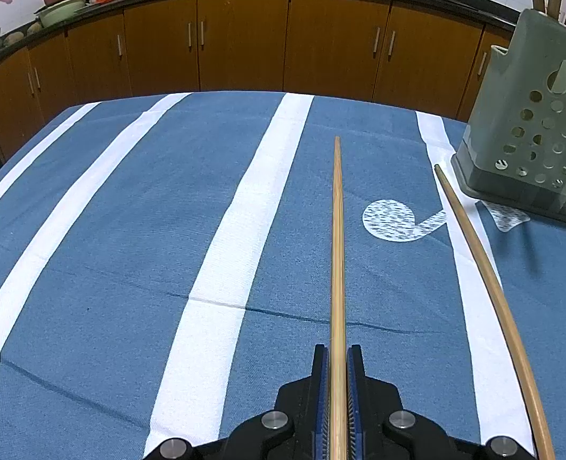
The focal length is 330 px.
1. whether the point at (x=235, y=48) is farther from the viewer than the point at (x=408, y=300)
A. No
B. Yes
B. Yes
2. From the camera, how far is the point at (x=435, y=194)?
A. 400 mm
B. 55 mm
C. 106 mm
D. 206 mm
D. 206 mm
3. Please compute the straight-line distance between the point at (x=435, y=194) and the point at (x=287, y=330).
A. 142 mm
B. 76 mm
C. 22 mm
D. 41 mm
A. 142 mm
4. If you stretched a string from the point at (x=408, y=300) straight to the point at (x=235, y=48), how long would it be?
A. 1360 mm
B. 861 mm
A. 1360 mm
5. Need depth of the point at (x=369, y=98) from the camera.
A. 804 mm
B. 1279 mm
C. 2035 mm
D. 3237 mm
B. 1279 mm
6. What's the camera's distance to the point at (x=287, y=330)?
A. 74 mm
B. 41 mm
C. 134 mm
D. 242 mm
C. 134 mm
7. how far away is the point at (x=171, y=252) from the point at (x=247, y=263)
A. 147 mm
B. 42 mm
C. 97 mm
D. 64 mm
B. 42 mm
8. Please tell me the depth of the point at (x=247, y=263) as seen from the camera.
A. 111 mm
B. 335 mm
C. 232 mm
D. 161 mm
D. 161 mm
